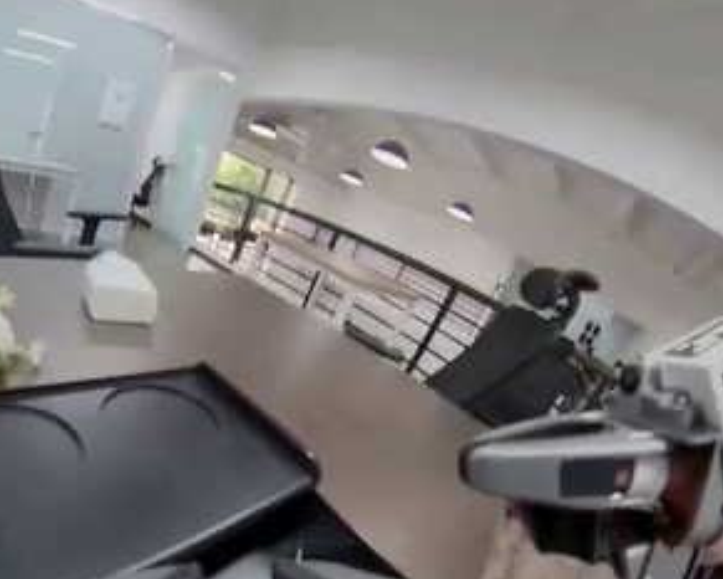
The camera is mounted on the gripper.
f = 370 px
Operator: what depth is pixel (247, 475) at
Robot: It's 19.9 cm away.
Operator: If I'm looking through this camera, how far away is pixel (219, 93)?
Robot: I'd estimate 408.5 cm.
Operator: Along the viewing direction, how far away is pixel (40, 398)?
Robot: 15.9 cm from the camera.
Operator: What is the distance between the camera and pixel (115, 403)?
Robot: Estimated at 19.5 cm.
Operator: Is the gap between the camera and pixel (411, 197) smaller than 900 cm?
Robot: Yep.
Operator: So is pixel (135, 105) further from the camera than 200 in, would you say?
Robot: Nope.
